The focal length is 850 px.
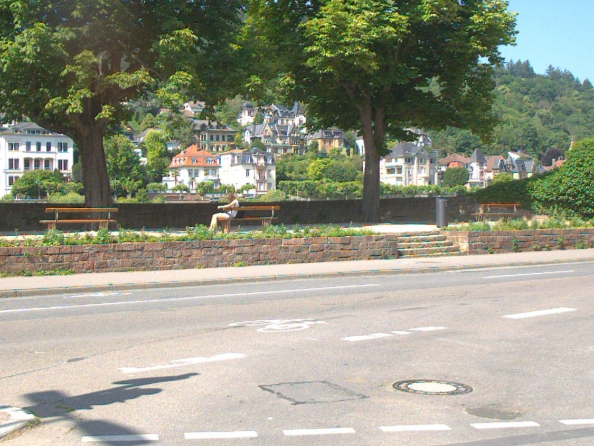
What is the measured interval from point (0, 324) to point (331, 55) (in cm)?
2017

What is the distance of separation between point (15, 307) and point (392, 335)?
647 centimetres

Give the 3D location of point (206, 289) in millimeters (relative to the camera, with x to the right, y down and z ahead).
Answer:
(-1777, 1239, 16612)

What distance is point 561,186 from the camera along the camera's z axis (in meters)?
34.2

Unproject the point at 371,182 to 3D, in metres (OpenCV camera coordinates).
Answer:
(3.01, -1.57, 34.64)

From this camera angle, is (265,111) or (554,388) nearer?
(554,388)

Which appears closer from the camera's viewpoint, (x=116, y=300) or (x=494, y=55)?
(x=116, y=300)

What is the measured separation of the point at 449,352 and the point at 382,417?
2.82m

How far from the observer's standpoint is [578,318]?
12.0 metres

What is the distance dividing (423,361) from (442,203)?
2150cm

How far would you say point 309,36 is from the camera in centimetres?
2955

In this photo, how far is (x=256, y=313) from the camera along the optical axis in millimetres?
12375

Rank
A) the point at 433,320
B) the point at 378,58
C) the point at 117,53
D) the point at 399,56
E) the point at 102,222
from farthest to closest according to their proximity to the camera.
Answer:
the point at 399,56
the point at 378,58
the point at 117,53
the point at 102,222
the point at 433,320

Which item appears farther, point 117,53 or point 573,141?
point 573,141

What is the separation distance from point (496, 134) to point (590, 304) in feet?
68.7

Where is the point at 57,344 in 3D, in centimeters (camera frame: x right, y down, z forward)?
(-273, 132, 959)

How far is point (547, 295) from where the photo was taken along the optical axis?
1458 cm

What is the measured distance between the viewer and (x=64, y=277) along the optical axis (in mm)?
19240

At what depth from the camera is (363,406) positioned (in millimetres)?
6750

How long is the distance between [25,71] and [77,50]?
227 centimetres

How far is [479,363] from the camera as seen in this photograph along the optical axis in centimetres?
862

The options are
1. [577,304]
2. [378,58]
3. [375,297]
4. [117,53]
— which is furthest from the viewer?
[378,58]

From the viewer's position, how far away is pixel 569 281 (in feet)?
55.8
